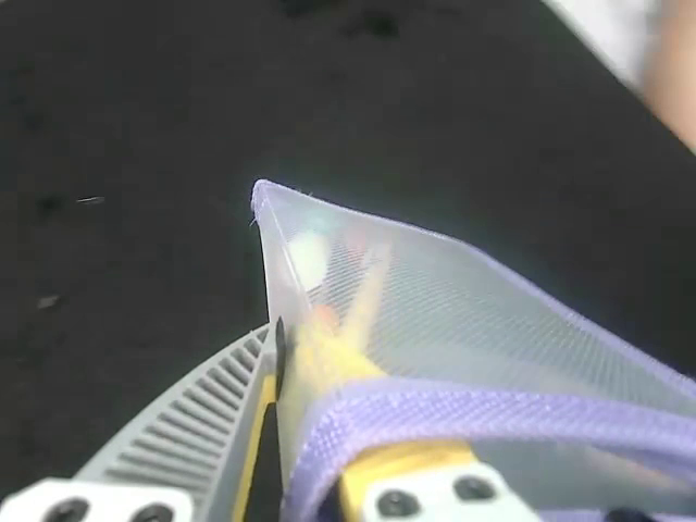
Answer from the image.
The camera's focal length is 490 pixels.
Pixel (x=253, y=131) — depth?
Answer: About 34 cm.
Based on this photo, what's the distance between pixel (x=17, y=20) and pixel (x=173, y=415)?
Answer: About 38 cm.
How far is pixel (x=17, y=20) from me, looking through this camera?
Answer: About 34 cm.
